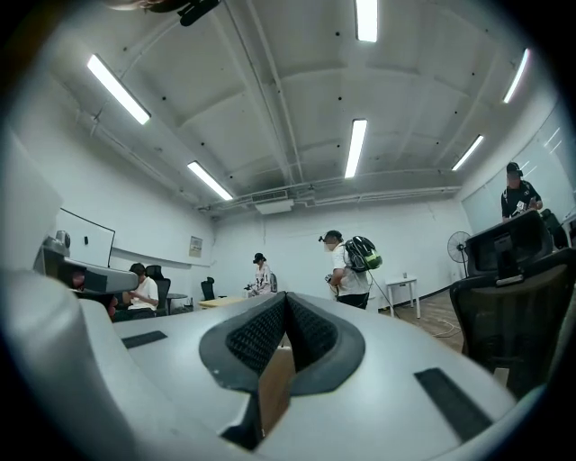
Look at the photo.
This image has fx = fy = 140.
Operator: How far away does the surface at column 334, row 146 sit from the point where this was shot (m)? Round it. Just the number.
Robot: 2.7
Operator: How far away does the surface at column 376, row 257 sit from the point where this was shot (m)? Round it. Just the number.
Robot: 1.2
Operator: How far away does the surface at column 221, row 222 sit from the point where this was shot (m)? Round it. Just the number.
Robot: 4.3
